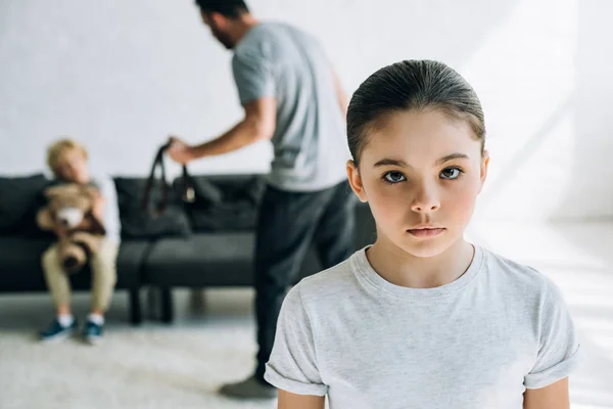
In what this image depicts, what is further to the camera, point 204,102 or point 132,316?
point 204,102

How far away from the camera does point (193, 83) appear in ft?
16.9

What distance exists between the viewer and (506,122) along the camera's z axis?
571cm

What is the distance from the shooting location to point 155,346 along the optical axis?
10.9ft

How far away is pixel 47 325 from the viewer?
3709mm

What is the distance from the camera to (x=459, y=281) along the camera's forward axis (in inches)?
33.2

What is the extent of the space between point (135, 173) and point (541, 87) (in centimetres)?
332

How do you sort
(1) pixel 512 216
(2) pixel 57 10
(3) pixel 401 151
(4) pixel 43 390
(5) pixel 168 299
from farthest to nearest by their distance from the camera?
(1) pixel 512 216 → (2) pixel 57 10 → (5) pixel 168 299 → (4) pixel 43 390 → (3) pixel 401 151

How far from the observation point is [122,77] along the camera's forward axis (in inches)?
199

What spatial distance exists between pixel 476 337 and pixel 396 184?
0.20 m

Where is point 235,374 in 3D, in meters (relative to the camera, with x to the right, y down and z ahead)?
(-0.30, 0.73, 2.97)

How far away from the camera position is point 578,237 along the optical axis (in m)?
5.26

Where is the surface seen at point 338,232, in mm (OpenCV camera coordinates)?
(116, 102, 2521)

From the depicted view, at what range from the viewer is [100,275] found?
352 cm

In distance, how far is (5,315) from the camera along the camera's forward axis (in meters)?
3.88

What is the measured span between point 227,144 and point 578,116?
4.29 m

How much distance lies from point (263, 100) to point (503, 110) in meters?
3.81

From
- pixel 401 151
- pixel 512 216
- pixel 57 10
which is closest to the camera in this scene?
pixel 401 151

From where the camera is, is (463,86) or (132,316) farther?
(132,316)

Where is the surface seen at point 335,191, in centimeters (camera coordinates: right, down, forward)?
(10, -5, 249)

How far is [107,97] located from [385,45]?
2.17 meters

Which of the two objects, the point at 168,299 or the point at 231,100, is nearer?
the point at 168,299

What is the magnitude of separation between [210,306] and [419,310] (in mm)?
3215
